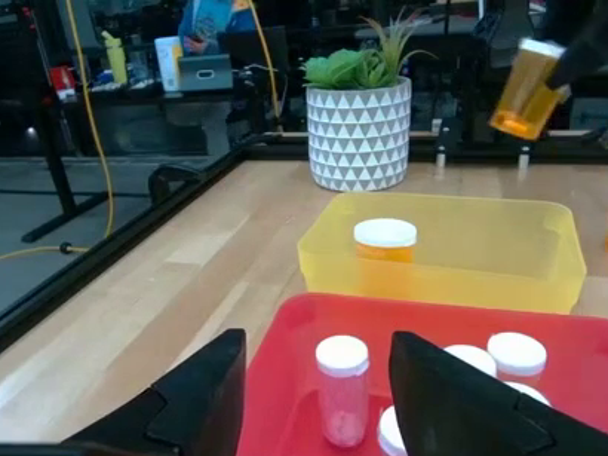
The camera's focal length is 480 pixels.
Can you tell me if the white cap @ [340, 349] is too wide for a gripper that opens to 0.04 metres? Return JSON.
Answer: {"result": false}
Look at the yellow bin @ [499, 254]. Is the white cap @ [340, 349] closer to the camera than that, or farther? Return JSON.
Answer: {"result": "closer"}
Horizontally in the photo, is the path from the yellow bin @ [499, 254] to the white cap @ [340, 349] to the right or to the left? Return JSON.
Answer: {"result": "left"}
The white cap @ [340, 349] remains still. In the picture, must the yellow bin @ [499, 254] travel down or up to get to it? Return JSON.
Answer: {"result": "down"}
